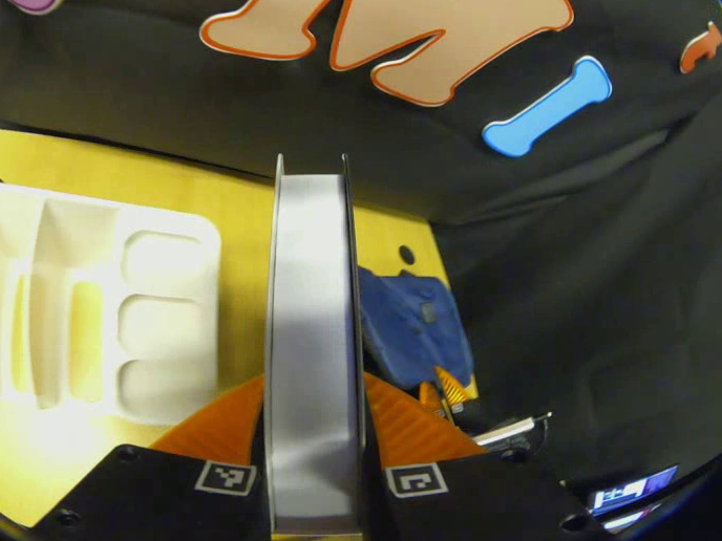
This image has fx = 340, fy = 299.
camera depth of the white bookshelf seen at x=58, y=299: 30.1 cm
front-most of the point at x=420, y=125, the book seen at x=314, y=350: The book seen at x=314, y=350
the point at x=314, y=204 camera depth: 12.5 cm
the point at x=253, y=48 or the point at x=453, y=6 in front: The point at x=453, y=6
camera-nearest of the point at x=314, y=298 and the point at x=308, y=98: The point at x=314, y=298
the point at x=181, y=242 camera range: 29.2 cm
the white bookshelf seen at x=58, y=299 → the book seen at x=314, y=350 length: 42.1 cm
